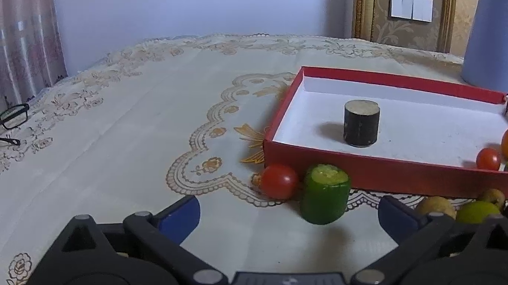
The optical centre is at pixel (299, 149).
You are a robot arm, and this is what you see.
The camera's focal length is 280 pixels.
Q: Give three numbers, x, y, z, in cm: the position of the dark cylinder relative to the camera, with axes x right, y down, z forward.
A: (6.4, -0.7, 24.3)
